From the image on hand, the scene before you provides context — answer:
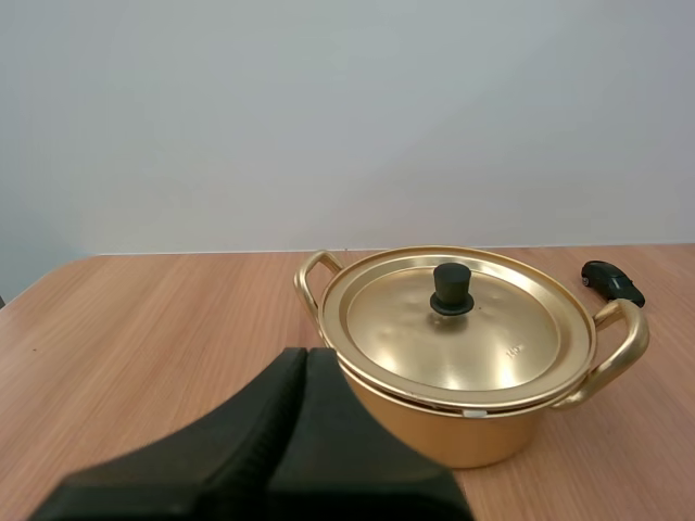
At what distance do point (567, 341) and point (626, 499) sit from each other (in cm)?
9.1

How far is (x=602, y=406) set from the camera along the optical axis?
289 millimetres

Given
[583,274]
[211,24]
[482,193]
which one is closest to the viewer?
[211,24]

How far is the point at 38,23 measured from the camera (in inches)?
15.27

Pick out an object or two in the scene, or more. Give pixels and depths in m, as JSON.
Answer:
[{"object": "car", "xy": [613, 282], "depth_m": 0.393}]

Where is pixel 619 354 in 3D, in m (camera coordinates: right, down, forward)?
(0.137, 0.049, 0.217)

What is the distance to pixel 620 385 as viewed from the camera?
1.004ft

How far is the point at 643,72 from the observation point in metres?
0.411

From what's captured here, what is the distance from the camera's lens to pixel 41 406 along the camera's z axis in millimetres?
301

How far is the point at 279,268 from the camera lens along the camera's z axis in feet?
1.550

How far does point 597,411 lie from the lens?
11.24 inches

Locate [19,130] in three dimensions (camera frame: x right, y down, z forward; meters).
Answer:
(-0.352, -0.135, 0.438)

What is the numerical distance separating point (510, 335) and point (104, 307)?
37.4 centimetres

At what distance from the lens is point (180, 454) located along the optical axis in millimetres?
62

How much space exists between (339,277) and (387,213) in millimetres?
202

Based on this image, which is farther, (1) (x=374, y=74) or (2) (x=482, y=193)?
(2) (x=482, y=193)

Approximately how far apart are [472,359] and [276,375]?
0.157 m

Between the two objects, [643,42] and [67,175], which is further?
[67,175]
